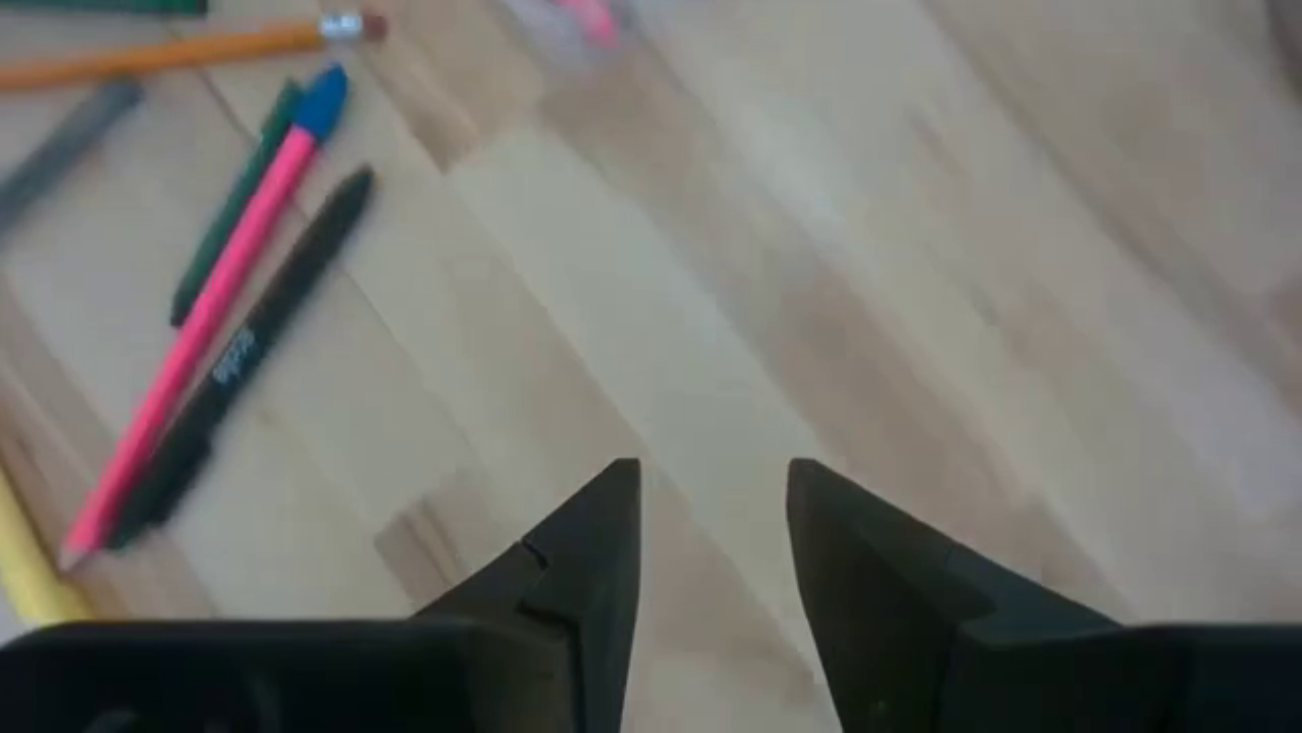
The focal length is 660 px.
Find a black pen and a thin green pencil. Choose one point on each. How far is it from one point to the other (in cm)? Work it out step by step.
Black pen: pixel (173, 467), depth ≈ 20.7 cm
Thin green pencil: pixel (287, 102), depth ≈ 21.2 cm
Offset in the image plane ≈ 12.2 cm
Depth offset = 21.2 − 20.7 = 0.5 cm
Total distance = √(offset in the image plane² + depth offset²) = √(12.2² + 0.5²) = 12.2 cm
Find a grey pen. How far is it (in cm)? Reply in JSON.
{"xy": [119, 92], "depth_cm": 21.9}
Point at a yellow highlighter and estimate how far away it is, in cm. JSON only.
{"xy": [47, 601], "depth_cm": 20.4}
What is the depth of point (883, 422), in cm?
20.4
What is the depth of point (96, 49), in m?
0.222
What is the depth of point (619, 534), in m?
0.079
